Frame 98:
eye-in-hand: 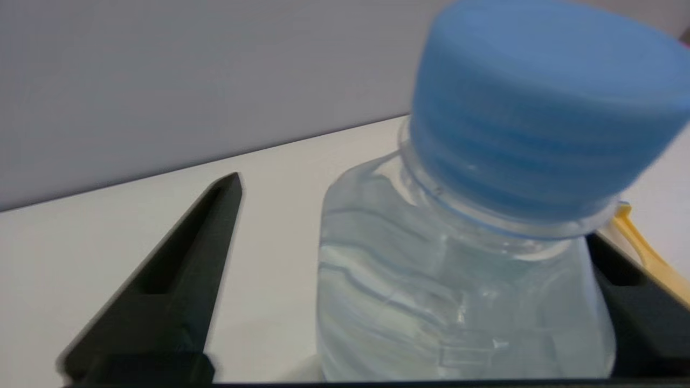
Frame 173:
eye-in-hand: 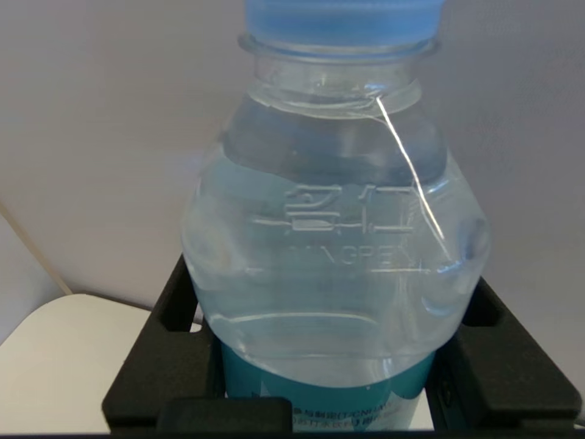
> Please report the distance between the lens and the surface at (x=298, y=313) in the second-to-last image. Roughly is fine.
It's roughly 0.20 metres from the lens.
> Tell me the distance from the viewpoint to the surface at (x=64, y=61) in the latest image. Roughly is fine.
About 0.13 metres.
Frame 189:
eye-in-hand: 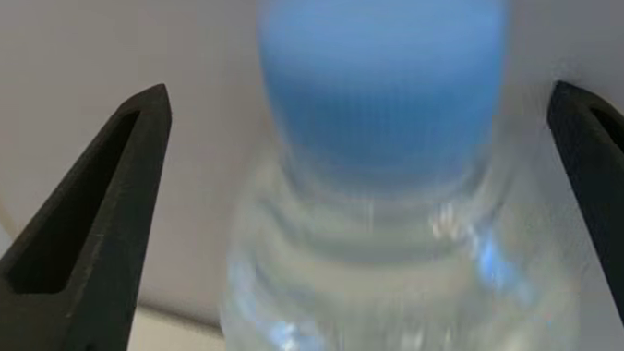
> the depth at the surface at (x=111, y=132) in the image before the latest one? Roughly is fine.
About 0.15 metres.
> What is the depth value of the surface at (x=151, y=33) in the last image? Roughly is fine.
The depth is 0.15 metres.
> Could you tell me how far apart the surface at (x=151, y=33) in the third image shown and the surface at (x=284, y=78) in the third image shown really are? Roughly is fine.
Just about 0.04 metres.
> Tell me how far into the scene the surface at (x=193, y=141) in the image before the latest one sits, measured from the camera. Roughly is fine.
Around 0.14 metres.
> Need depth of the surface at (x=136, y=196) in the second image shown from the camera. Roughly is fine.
Roughly 0.17 metres.
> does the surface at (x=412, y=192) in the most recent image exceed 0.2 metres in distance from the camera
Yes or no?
no
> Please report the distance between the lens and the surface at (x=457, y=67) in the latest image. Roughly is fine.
Its depth is about 0.12 metres.
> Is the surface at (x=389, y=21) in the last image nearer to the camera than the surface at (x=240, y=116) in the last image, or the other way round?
That's the surface at (x=389, y=21) in the last image.
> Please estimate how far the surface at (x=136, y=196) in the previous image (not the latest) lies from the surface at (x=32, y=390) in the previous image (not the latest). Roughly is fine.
It comes to 0.13 metres.
